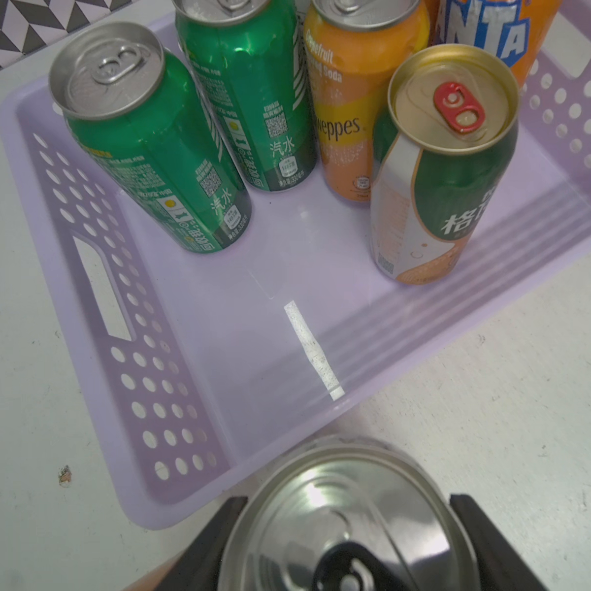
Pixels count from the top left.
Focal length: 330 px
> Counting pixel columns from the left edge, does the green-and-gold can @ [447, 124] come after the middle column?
yes
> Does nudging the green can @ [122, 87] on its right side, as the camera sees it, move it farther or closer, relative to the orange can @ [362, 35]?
farther
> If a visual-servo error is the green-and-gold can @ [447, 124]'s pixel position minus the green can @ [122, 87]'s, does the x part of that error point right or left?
right
